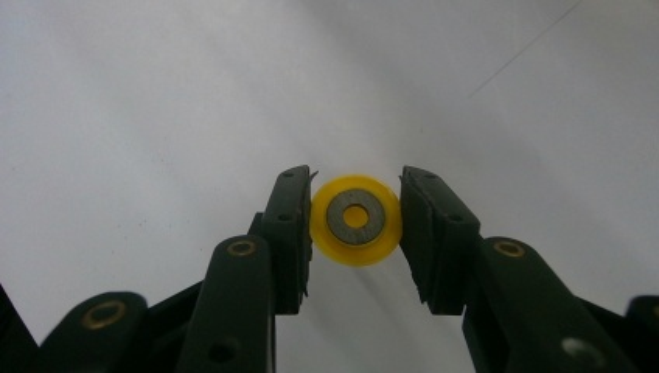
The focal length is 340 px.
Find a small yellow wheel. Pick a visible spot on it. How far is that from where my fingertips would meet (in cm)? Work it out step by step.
Where the fingertips would meet: at (355, 212), depth ≈ 11.2 cm
Small yellow wheel: at (355, 226), depth ≈ 9.5 cm
Forward = object depth - fingertip depth = 9.5 - 11.2 = -1.7 cm
Right of the fingertips ≈ -0.1 cm
Down from the fingertips ≈ 0.3 cm
Straight-line distance = sqrt(forward^2 + right^2 + down^2) = sqrt((-1.7)^2 + (-0.1)^2 + 0.3^2) = 1.7 cm
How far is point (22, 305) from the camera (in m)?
0.139
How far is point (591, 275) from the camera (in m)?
0.138
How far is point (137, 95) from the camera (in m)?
0.160
